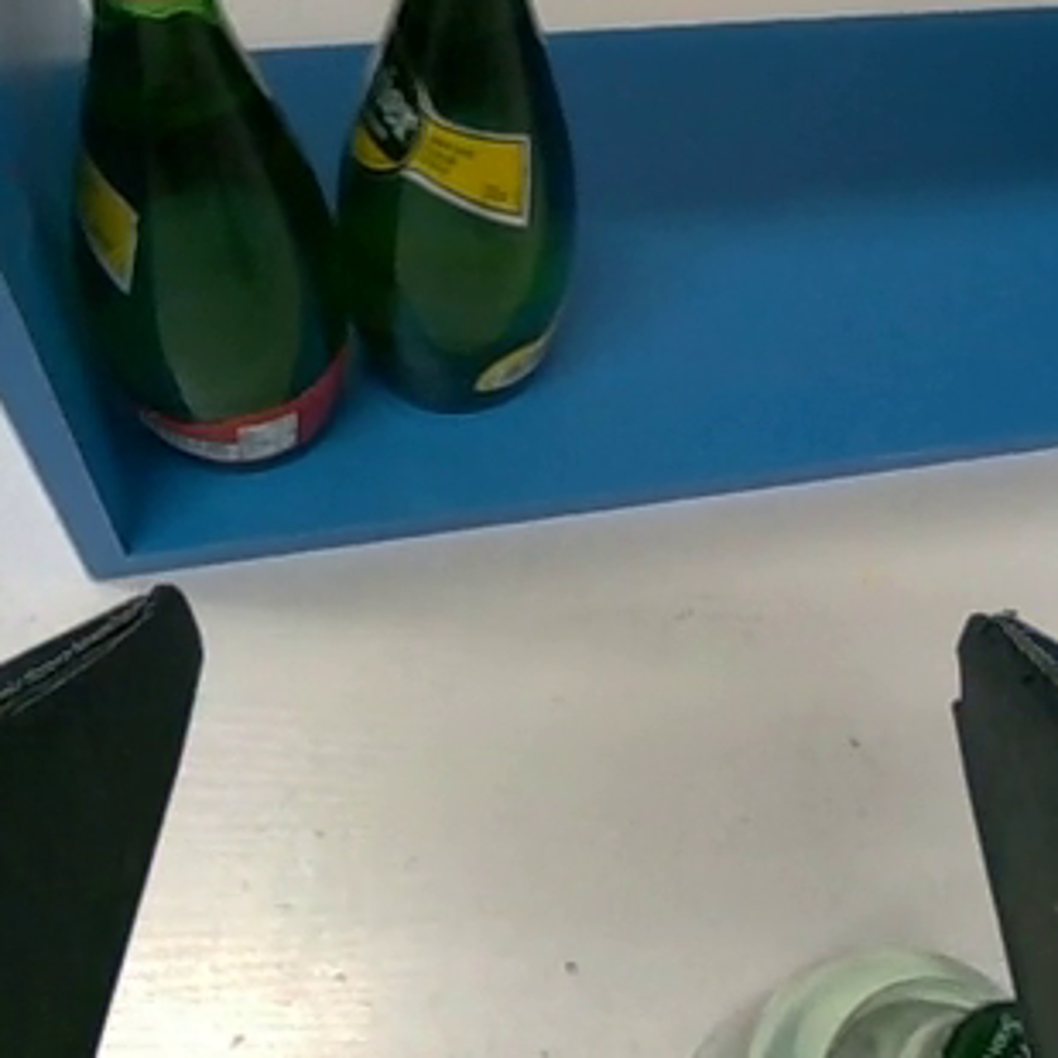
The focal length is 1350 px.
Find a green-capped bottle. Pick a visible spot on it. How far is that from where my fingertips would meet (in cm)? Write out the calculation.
Where the fingertips would meet: pixel (571, 637), depth ≈ 14.9 cm
Green-capped bottle: pixel (213, 316), depth ≈ 35.2 cm
Ahead = object depth - fingertip depth = 35.2 - 14.9 = 20.3 cm
Right of the fingertips ≈ -10.2 cm
Down from the fingertips ≈ -6.0 cm
Distance = √(ahead² + right² + down²) = √(20.3² + (-10.2)² + (-6.0)²) = 23.5 cm
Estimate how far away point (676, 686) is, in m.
0.407
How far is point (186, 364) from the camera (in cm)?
35.9
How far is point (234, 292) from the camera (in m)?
0.351
